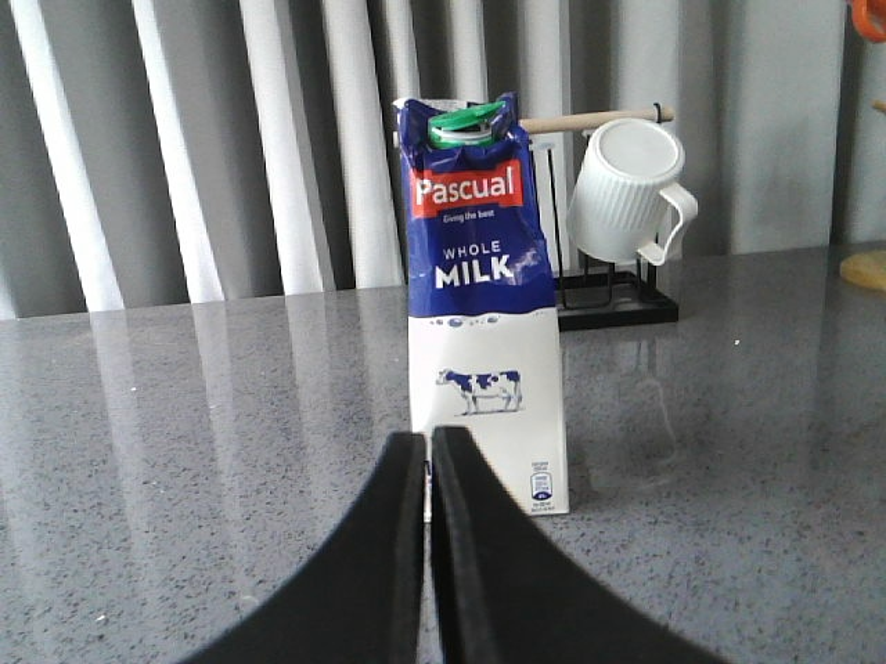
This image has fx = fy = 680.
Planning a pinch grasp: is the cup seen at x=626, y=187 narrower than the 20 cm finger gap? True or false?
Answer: True
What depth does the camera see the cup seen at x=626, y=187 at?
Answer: Roughly 53.1 cm
